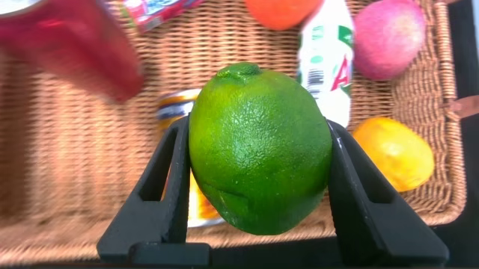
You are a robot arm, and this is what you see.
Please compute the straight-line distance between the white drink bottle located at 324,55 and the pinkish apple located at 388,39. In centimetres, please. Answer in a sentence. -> The distance from the white drink bottle located at 324,55 to the pinkish apple located at 388,39 is 6.0 centimeters.
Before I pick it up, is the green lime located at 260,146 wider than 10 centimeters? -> no
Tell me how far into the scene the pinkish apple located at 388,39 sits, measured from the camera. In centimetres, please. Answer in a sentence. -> The distance from the camera to the pinkish apple located at 388,39 is 21.2 centimeters.
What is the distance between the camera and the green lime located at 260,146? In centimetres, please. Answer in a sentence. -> The range from the camera to the green lime located at 260,146 is 8.9 centimeters.
